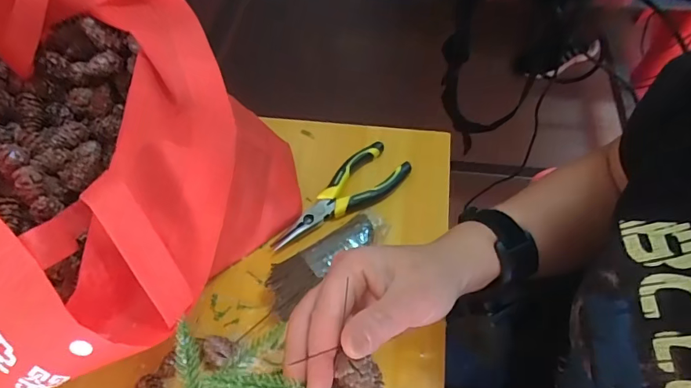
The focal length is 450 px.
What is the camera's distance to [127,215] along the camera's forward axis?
26.3 cm

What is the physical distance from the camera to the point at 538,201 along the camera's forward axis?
326 millimetres

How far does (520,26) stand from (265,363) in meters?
0.730

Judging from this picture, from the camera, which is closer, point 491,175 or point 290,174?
point 290,174

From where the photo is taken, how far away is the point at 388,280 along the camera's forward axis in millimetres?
247

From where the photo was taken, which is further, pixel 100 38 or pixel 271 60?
pixel 271 60

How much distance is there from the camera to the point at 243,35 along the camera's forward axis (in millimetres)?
766

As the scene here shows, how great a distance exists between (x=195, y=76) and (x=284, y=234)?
0.164m

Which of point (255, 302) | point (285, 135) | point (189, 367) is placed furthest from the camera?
point (285, 135)

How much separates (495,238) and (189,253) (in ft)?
0.702

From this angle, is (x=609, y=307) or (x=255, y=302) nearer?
(x=609, y=307)

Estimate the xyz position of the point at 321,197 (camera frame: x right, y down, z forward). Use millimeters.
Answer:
(-24, 4, 446)

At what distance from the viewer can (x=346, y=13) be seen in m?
0.700

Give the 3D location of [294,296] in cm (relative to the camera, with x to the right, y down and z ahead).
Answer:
(-4.4, 8.8, 38.4)

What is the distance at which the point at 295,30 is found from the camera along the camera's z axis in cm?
74.6

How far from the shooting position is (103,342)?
0.250 meters

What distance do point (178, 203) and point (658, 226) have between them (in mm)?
292

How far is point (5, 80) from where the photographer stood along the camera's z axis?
411 millimetres

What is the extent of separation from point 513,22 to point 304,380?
0.756 meters

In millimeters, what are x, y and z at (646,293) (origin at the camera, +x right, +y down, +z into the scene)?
(148, 49, 220)

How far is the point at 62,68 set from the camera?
412mm

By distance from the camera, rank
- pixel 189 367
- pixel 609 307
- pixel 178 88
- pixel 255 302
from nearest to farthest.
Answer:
1. pixel 189 367
2. pixel 609 307
3. pixel 178 88
4. pixel 255 302

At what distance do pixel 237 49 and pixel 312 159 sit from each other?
0.388 m
